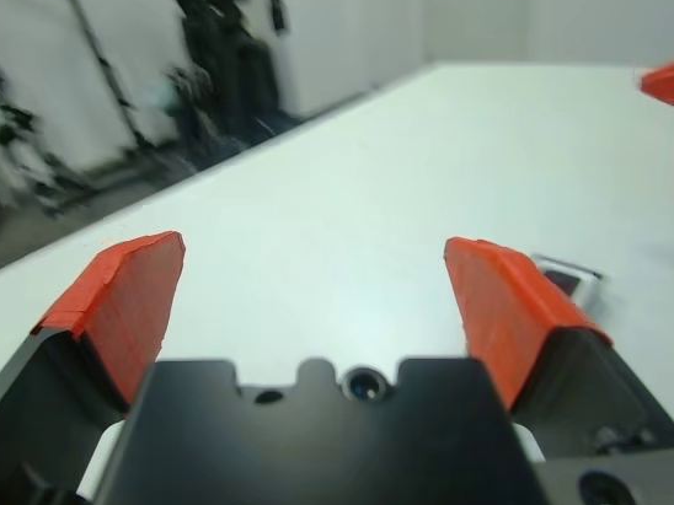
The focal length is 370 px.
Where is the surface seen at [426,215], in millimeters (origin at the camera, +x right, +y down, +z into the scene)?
(106, -44, 454)

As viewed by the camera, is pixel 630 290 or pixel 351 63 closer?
pixel 630 290

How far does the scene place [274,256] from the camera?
478 millimetres

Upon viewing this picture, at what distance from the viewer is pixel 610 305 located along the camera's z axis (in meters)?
0.284

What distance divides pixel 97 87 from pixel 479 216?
3110mm

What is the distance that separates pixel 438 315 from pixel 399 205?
0.205 metres

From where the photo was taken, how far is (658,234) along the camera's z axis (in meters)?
0.330

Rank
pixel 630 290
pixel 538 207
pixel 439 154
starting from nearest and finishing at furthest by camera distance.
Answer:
pixel 630 290
pixel 538 207
pixel 439 154

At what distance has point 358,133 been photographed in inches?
30.60

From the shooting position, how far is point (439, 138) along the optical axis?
0.635 metres

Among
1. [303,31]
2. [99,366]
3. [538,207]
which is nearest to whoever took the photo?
[99,366]

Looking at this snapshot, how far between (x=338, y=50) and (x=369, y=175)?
2698 millimetres

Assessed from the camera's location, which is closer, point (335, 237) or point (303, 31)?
point (335, 237)

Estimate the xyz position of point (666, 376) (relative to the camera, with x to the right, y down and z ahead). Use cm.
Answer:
(20.3, 7.7, 23.1)

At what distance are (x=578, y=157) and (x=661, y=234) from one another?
166mm

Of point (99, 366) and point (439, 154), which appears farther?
point (439, 154)

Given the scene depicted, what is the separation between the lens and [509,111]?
64.0 centimetres

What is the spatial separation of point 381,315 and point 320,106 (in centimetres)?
297.8

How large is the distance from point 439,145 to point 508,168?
0.483ft

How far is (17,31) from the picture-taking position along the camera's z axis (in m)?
2.319

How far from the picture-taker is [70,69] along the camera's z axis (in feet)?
8.259

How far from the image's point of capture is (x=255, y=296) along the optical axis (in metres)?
0.418

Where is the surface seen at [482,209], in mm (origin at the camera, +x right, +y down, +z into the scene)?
(164, -48, 432)
